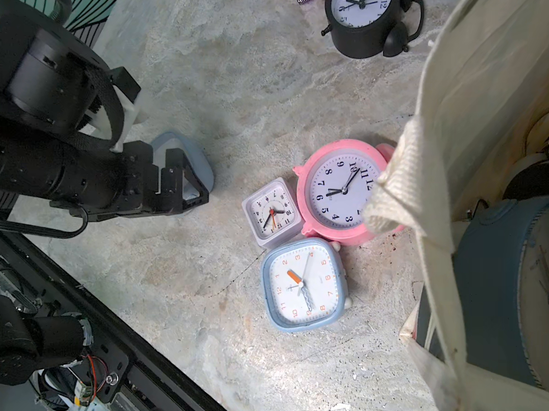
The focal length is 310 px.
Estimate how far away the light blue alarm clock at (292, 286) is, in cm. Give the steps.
Physical size ≈ 9.5 cm
Edge pixels: (264, 293), (345, 275)
Apparent size = √((345 − 264)² + (293 − 275)²) = 83 px
Depth = focal length × physical size / apparent size = 310 × 9.5 / 83 = 35.5 cm
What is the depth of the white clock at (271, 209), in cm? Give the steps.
Physical size ≈ 6.8 cm
Edge pixels: (262, 187), (284, 242)
Apparent size = √((284 − 262)² + (242 − 187)²) = 59 px
Depth = focal length × physical size / apparent size = 310 × 6.8 / 59 = 35.7 cm
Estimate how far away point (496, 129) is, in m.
0.234
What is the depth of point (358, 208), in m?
0.343
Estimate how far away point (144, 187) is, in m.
0.305
